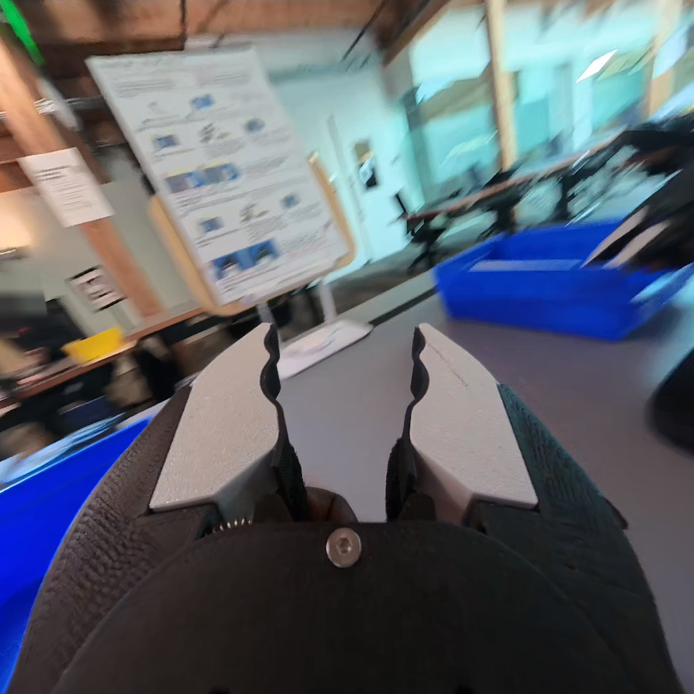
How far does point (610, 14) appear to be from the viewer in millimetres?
4305

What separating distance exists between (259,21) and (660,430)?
523.3cm

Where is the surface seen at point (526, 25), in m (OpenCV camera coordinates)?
(2.940, -5.268, 4.771)

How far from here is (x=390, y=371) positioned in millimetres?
459

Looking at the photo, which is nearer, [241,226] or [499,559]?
[499,559]

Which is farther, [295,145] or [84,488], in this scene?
[295,145]

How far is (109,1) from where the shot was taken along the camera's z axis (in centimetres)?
277.9

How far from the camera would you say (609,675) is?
1.46 inches

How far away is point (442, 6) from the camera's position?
12.570 ft

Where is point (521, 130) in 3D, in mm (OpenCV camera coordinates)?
(2813, -3487, 4686)

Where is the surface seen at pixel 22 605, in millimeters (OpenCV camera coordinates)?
(-310, 247, 278)

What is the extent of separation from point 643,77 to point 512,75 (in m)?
1.797

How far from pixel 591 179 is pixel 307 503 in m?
5.385

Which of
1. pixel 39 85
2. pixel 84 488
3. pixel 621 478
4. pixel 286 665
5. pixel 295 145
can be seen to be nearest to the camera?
pixel 286 665

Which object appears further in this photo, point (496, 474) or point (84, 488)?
point (84, 488)

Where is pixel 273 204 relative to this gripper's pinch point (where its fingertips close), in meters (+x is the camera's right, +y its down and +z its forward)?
(-0.139, -0.261, 0.411)

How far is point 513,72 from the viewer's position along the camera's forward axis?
4864 millimetres

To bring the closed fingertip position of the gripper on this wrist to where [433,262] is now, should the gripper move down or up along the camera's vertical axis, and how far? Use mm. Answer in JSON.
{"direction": "up", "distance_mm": 785}

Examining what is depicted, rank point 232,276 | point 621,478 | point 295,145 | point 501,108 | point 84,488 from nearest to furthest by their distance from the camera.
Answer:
1. point 621,478
2. point 84,488
3. point 232,276
4. point 295,145
5. point 501,108

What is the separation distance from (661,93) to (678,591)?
6.990 meters

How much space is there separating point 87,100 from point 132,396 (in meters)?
3.262

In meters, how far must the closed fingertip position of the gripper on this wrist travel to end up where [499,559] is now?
0.109

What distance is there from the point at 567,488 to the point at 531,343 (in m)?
0.405

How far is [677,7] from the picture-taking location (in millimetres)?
3841

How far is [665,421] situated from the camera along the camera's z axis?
0.233m

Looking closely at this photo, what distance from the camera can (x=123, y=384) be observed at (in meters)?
3.100

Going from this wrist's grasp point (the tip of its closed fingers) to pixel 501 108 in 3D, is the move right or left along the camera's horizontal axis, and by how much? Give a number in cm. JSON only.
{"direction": "right", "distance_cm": 202.3}
